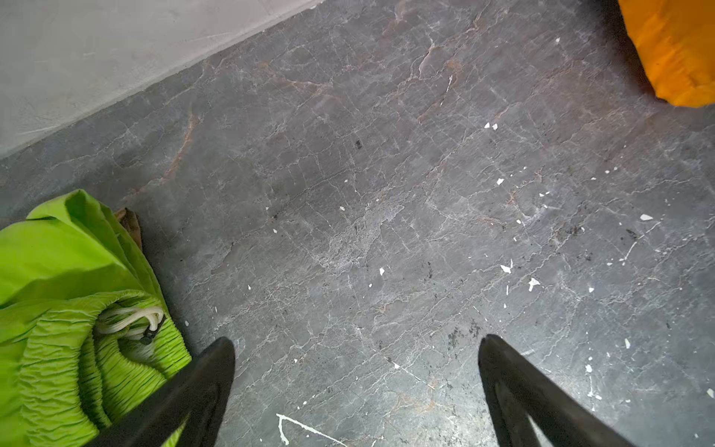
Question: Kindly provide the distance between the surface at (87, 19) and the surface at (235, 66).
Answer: The surface at (87, 19) and the surface at (235, 66) are 135 mm apart.

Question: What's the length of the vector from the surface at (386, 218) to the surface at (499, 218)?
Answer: A straight line from the surface at (386, 218) to the surface at (499, 218) would be 104 mm long.

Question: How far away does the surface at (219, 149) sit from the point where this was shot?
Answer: Seen from the camera, the surface at (219, 149) lies at a depth of 278 mm.

